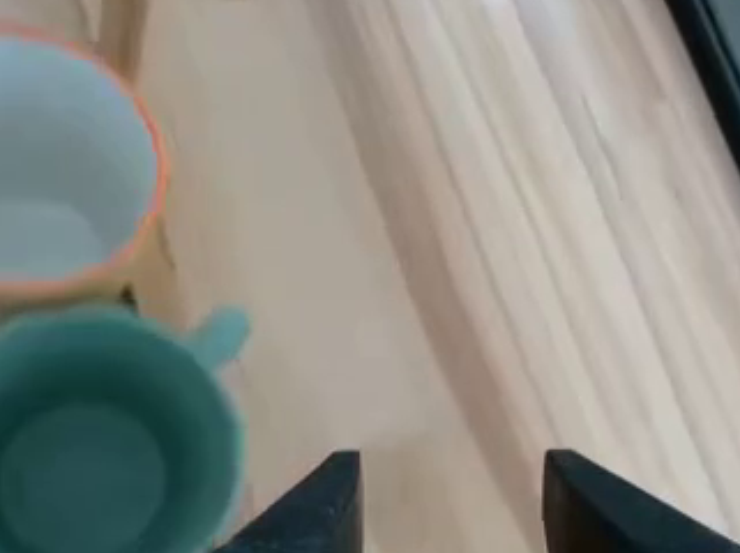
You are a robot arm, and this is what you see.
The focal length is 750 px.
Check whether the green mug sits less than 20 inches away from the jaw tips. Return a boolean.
True

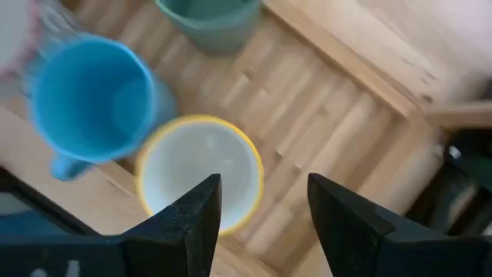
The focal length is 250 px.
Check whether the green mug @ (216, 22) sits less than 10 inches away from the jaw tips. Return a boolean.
True

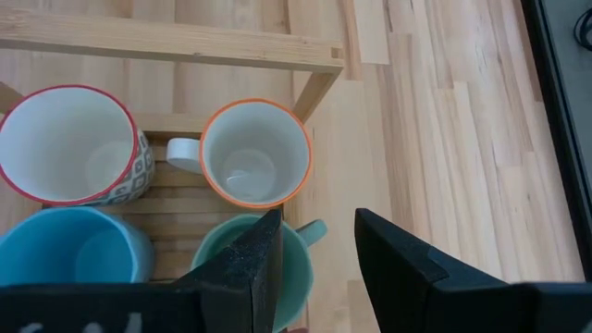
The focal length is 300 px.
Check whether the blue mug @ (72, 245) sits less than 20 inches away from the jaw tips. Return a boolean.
True

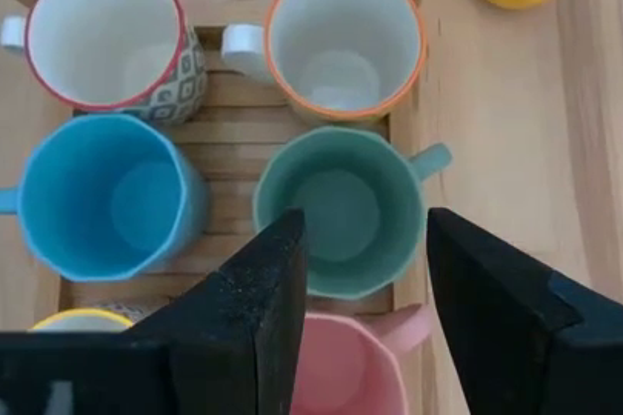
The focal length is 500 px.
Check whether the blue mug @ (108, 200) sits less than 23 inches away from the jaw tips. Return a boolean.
True

